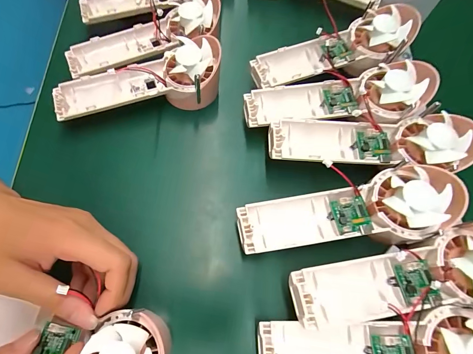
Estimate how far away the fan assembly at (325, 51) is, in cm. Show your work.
Edge pixels: (256, 86), (422, 19)
Physical size ≈ 19.4 cm
Apparent size = √((422 - 256)² + (86 - 19)²) = 179 px
Focal length ≈ 270 px
Distance = focal length · physical size / apparent size = 270 · 19.4 / 179 = 29.3 cm
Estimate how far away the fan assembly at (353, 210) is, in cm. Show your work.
Edge pixels: (241, 245), (467, 189)
Physical size ≈ 19.7 cm
Apparent size = √((467 - 241)² + (245 - 189)²) = 233 px
Distance = focal length · physical size / apparent size = 270 · 19.7 / 233 = 22.8 cm
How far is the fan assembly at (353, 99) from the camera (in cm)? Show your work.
Edge pixels: (245, 122), (439, 83)
Physical size ≈ 19.6 cm
Apparent size = √((439 - 245)² + (122 - 83)²) = 198 px
Distance = focal length · physical size / apparent size = 270 · 19.6 / 198 = 26.7 cm
